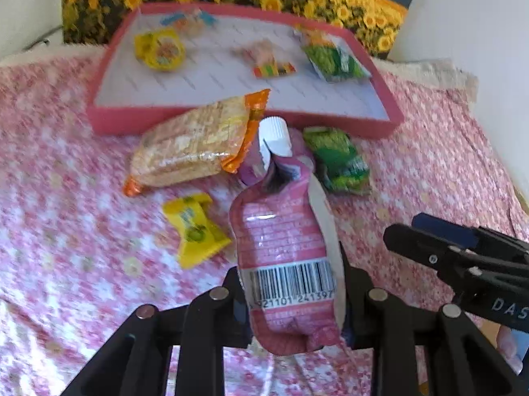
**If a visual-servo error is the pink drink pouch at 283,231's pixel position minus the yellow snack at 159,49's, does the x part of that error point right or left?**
right

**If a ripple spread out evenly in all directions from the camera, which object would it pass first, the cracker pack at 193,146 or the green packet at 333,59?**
the cracker pack

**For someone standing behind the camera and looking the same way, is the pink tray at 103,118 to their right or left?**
left

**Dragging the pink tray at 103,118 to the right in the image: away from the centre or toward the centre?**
toward the centre

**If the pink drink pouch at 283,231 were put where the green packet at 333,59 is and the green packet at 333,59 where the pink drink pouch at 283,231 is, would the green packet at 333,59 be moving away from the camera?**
no

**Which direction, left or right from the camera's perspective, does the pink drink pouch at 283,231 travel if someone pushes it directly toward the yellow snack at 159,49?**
left

